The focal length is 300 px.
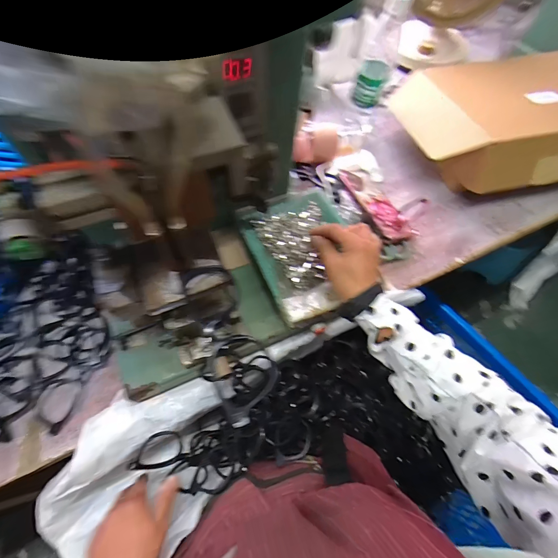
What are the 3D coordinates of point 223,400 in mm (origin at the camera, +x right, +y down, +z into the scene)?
(-75, 163, 399)

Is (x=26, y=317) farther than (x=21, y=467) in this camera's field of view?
Yes

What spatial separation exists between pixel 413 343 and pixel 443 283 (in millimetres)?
1148

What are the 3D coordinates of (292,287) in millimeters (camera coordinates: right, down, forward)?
(18, 10, 403)

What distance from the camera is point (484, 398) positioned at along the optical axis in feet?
0.955

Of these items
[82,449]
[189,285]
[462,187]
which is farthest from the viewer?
[462,187]

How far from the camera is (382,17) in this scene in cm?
48.9

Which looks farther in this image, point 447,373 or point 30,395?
point 30,395

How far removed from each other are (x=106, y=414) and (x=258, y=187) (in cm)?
35.6

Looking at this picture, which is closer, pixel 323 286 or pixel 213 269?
pixel 213 269

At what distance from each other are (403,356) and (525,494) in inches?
5.28

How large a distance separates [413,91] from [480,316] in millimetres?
1060

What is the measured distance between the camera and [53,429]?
360 millimetres

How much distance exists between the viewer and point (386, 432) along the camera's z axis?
79.0 centimetres

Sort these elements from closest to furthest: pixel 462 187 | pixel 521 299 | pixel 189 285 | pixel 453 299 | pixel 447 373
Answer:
pixel 189 285
pixel 447 373
pixel 462 187
pixel 521 299
pixel 453 299

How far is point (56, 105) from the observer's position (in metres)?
0.102

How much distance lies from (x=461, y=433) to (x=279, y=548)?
0.676ft

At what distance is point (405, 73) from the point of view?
0.634 metres

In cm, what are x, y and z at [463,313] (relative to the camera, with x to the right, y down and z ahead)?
(80.0, 14.8, 132.5)

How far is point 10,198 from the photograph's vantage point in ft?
0.550

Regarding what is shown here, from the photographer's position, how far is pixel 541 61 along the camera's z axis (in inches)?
30.70

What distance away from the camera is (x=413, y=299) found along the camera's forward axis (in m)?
0.497

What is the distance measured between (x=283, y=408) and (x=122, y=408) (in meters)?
0.212
